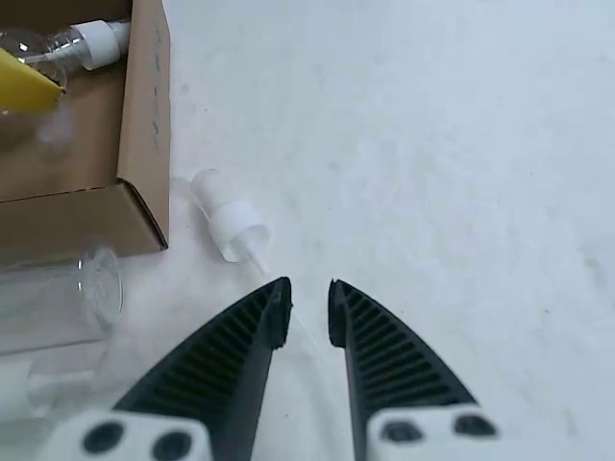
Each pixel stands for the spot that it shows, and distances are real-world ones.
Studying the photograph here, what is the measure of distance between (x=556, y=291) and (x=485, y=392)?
62 mm

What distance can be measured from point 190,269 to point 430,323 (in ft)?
0.36

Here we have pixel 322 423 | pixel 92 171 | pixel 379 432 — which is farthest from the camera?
pixel 92 171

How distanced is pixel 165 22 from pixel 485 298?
0.24 meters

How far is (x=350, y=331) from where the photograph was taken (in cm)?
11.3

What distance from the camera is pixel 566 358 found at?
0.19 metres

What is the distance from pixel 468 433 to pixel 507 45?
0.947ft

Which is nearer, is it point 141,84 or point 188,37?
point 141,84

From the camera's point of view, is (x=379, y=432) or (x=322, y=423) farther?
(x=322, y=423)

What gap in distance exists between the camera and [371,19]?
302 mm

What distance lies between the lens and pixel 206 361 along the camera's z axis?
97 millimetres

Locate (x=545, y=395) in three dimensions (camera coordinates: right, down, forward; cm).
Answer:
(9.4, 6.8, 17.9)

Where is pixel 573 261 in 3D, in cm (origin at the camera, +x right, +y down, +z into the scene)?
(12.4, 1.5, 21.1)

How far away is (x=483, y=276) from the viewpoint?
205 millimetres

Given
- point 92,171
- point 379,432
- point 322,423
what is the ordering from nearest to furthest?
point 379,432
point 322,423
point 92,171

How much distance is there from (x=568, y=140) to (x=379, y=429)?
0.24 m

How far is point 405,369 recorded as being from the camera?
3.79 inches

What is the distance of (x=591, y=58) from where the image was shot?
291mm

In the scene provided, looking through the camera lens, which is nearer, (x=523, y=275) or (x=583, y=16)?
(x=523, y=275)

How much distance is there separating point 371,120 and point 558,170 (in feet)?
0.35

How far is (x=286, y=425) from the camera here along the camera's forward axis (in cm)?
16.8

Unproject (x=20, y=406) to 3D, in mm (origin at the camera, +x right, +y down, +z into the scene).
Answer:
(-114, 68, 166)

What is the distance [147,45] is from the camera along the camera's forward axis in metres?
0.22
